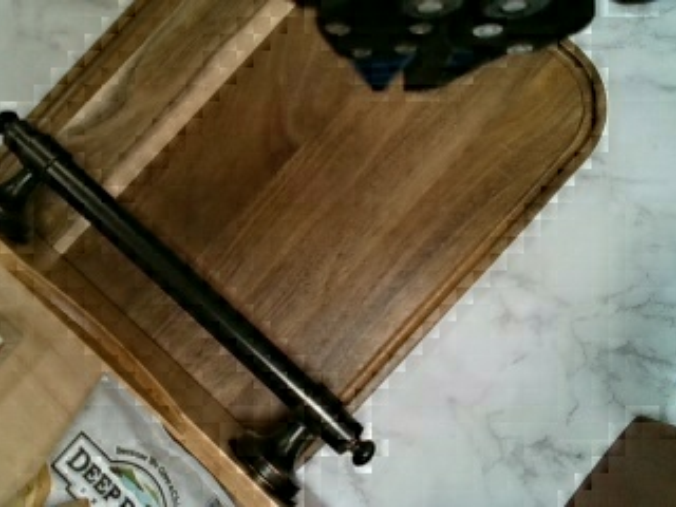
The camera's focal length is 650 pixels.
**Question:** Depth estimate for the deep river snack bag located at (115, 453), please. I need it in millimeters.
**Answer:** 405

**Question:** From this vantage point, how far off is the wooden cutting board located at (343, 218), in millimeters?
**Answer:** 449

